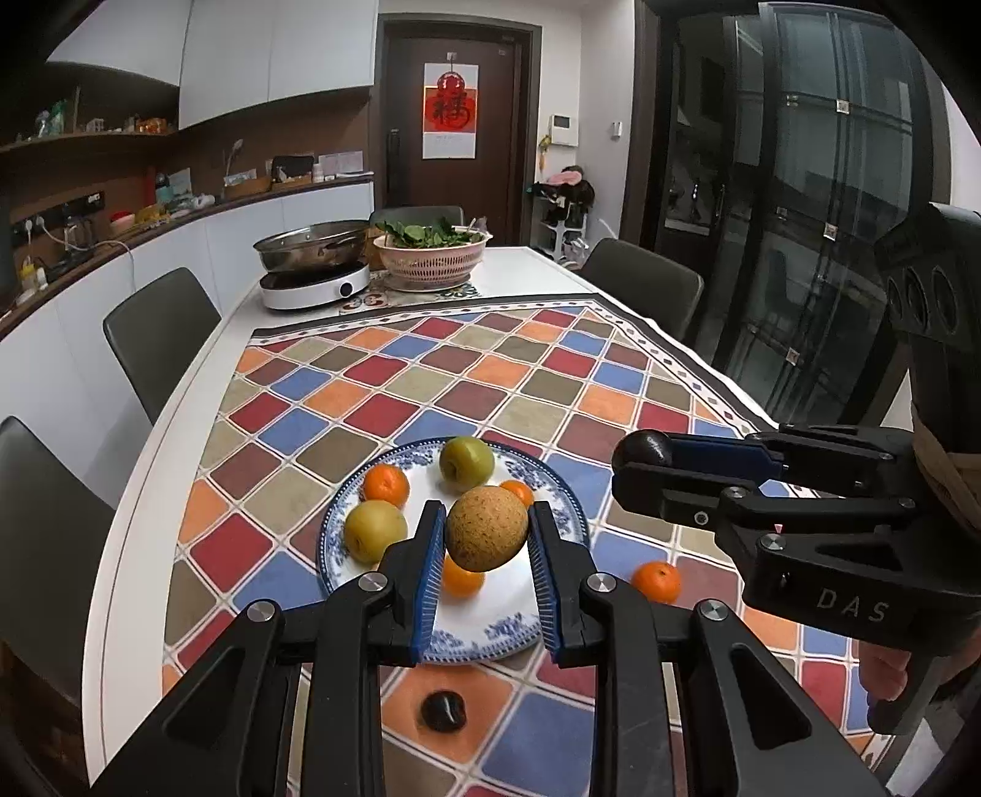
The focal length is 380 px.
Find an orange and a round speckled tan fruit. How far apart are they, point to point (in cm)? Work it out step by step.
Orange: at (386, 482), depth: about 29.7 cm
Round speckled tan fruit: at (488, 518), depth: about 10.7 cm
Difference across the image: about 8.5 cm
Depth difference = 29.7 - 10.7 = 19.0 cm
Distance = sqrt(difference across the image^2 + depth difference^2) = sqrt(8.5^2 + 19.0^2) = 20.8 cm
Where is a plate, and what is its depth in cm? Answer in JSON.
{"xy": [492, 623], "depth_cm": 23.1}
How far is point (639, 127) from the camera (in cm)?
134.8
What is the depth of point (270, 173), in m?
1.45
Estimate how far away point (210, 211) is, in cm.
125.8
